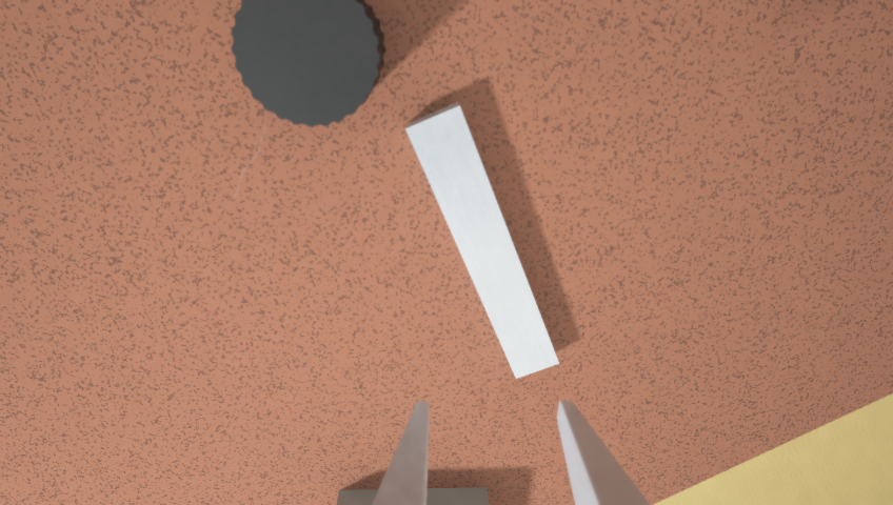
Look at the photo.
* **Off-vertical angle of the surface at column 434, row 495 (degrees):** 0
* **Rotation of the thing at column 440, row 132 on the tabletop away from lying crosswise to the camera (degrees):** 68
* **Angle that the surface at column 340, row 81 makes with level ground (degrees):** 0
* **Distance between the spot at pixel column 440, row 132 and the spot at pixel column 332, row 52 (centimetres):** 3.8
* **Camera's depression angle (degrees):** 64
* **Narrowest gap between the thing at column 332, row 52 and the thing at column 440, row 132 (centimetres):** 1.3
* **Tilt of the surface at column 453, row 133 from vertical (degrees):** 90
